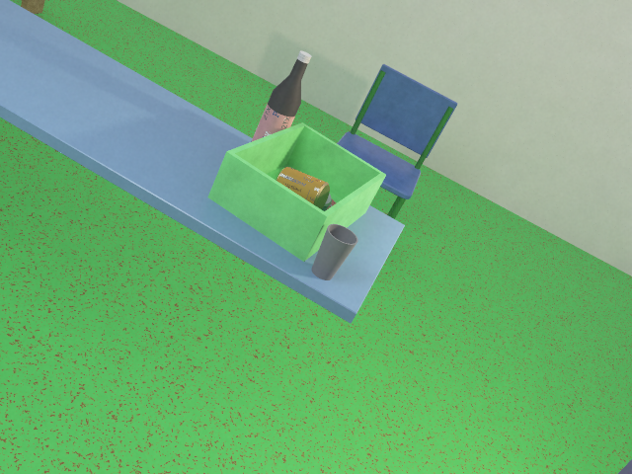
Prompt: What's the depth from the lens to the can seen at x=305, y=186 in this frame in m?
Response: ~1.54 meters

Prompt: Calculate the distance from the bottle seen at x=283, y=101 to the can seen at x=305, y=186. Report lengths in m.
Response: ~0.26 meters

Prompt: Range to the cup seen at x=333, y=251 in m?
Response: ~1.40 meters

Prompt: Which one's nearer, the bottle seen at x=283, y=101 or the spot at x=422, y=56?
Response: the bottle seen at x=283, y=101

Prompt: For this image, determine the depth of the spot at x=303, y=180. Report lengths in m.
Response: ~1.54 meters

